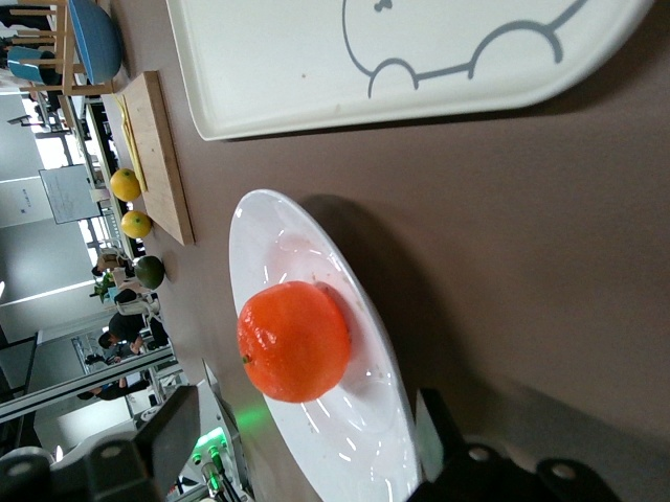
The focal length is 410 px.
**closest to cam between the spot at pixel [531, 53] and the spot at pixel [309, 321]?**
The spot at pixel [531, 53].

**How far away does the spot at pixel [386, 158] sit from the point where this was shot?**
About 7.3 inches.

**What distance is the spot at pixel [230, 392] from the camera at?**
About 26.6 inches.

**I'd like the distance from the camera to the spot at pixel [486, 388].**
About 6.8 inches.

